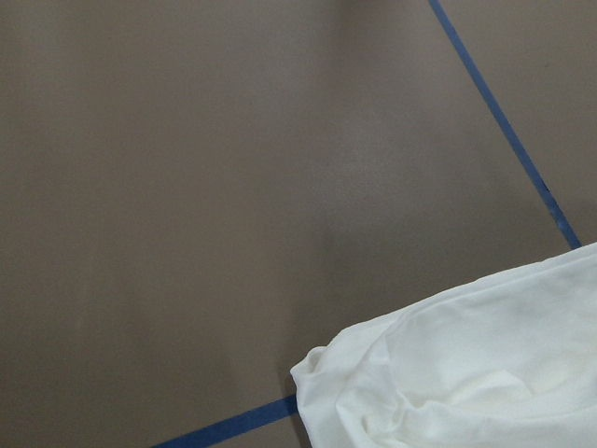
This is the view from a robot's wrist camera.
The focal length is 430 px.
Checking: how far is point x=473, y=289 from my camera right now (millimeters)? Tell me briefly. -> Point x=473, y=289 is at a depth of 284 mm.
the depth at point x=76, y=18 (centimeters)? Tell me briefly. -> Point x=76, y=18 has a depth from the camera of 33 cm.
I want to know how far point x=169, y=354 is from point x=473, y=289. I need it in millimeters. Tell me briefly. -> Point x=169, y=354 and point x=473, y=289 are 194 mm apart.
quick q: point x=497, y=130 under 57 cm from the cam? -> yes
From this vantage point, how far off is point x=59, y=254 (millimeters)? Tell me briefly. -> The depth of point x=59, y=254 is 260 mm.
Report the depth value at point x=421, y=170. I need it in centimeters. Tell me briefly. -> Point x=421, y=170 appears at a camera distance of 32 cm.
